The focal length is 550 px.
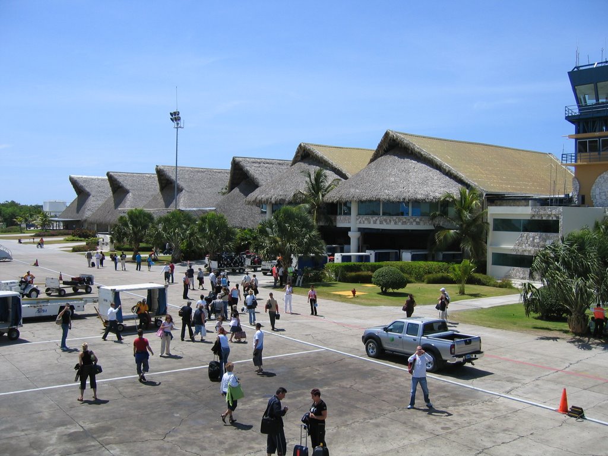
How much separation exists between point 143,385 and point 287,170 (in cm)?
4380

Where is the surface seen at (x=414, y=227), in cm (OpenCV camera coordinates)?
(903, -7, 4541)

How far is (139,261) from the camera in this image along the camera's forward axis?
44.5m

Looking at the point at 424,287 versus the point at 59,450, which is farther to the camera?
the point at 424,287

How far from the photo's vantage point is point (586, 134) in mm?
41594

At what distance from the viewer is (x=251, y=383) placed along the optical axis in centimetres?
1516

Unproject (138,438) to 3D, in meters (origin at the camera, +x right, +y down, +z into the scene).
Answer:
(-3.33, 4.23, 11.12)

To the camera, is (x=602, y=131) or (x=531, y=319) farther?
(x=602, y=131)

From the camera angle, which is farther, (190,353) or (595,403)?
(190,353)

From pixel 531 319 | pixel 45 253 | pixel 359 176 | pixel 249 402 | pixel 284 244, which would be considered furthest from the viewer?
pixel 45 253

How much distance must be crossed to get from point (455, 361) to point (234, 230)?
33573mm

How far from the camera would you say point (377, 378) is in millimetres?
15914

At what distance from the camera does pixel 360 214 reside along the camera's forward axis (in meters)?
48.2

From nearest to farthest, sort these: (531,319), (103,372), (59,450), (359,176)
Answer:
(59,450) < (103,372) < (531,319) < (359,176)

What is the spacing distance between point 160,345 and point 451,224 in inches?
1209

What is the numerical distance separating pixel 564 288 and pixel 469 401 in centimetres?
971

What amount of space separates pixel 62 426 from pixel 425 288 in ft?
91.4

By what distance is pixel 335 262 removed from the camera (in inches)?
1665

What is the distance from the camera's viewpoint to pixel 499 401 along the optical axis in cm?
1405

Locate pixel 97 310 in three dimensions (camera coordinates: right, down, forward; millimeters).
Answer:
(-9059, 3626, 24250)

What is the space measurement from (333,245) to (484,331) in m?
27.7

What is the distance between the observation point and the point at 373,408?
13250 mm

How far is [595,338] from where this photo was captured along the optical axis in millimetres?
21641
